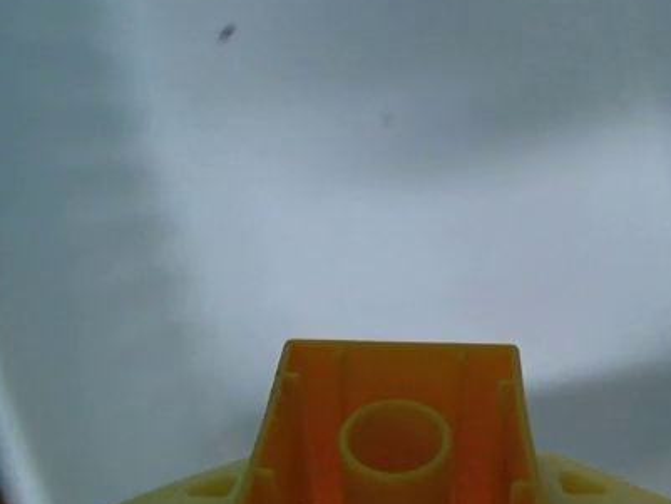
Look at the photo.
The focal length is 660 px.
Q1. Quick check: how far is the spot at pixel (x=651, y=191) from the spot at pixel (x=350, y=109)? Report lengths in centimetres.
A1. 7.7 cm.

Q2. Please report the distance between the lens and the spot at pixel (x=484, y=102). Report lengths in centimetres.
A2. 15.8 cm.

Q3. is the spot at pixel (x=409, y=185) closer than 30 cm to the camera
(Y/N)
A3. Y.

